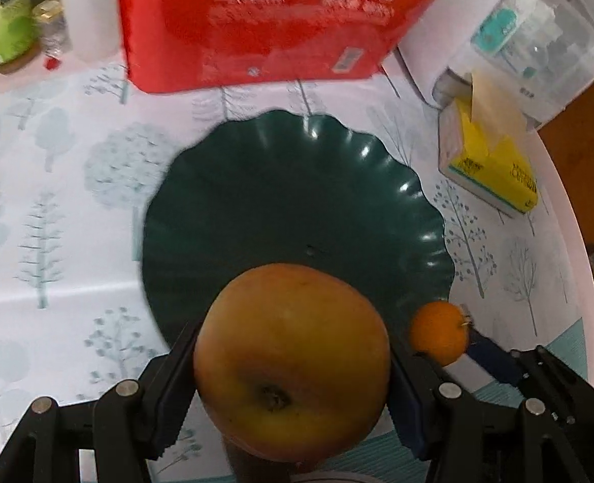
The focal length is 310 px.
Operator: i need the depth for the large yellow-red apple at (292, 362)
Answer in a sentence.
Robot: The large yellow-red apple at (292, 362) appears at a camera distance of 0.070 m.
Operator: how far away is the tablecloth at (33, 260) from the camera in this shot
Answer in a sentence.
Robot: From the look of it, the tablecloth at (33, 260) is 0.174 m from the camera.
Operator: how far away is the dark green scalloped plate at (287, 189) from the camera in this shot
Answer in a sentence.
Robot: Seen from the camera, the dark green scalloped plate at (287, 189) lies at a depth of 0.245 m.
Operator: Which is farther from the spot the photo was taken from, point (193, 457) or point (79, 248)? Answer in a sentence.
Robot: Of point (193, 457) and point (79, 248), the more remote from the camera is point (79, 248).
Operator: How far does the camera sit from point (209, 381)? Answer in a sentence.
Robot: Relative to the camera, point (209, 381) sits at a depth of 0.077 m.
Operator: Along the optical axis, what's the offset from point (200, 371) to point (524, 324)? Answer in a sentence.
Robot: From the camera, point (524, 324) is more distant than point (200, 371) by 0.203 m.
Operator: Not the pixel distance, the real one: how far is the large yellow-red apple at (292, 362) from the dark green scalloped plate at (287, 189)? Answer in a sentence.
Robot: A straight line from the large yellow-red apple at (292, 362) to the dark green scalloped plate at (287, 189) would be 0.189 m long.
